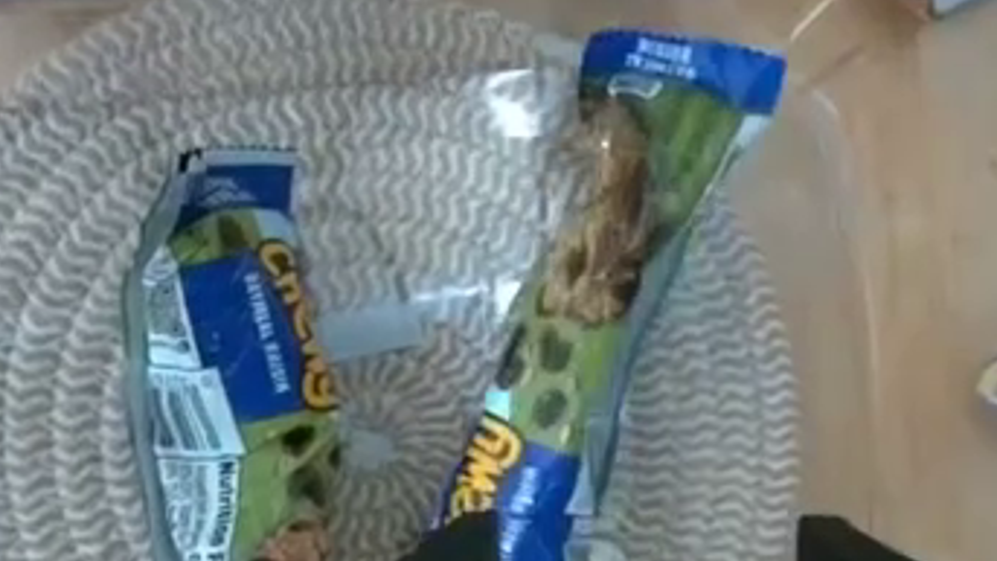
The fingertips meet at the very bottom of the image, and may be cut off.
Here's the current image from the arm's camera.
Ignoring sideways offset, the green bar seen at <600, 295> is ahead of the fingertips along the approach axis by 3.0 inches.
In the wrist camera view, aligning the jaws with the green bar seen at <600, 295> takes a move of 0.1 inches to the left and 0.5 inches up.
